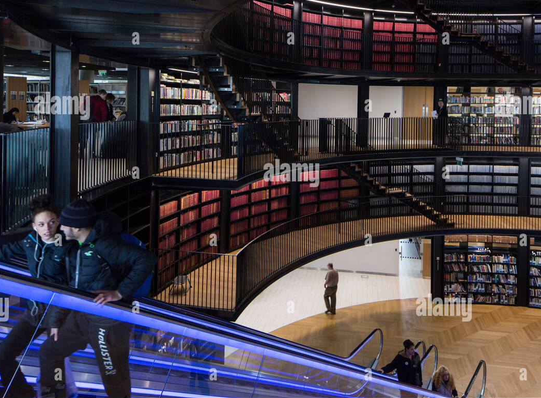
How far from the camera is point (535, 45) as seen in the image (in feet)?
48.1

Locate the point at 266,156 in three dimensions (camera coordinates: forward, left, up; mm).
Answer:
(9905, 61, 728)

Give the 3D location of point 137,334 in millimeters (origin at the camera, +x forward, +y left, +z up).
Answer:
(2820, 649, -659)

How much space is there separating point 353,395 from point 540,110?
13783 millimetres

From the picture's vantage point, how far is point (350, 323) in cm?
1298

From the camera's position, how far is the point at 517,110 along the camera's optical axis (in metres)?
15.3

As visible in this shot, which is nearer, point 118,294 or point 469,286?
point 118,294

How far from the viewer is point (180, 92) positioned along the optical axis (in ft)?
37.5

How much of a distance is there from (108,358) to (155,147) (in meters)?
6.96

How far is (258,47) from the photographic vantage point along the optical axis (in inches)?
429

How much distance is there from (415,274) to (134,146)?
1058 cm

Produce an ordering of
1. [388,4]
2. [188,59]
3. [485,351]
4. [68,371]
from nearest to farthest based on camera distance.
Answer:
1. [68,371]
2. [188,59]
3. [485,351]
4. [388,4]

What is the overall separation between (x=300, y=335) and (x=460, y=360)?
128 inches

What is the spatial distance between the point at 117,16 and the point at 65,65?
1561mm

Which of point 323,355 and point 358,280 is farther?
point 358,280

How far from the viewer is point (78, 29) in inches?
233

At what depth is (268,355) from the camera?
3277 millimetres

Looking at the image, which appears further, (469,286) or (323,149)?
(469,286)

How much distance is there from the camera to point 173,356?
9.60 feet

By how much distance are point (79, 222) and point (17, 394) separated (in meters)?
1.03

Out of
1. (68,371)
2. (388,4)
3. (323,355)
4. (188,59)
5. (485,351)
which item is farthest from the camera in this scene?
(388,4)

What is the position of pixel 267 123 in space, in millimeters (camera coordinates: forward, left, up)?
(9700, 42, 1273)

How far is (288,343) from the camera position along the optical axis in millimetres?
4099
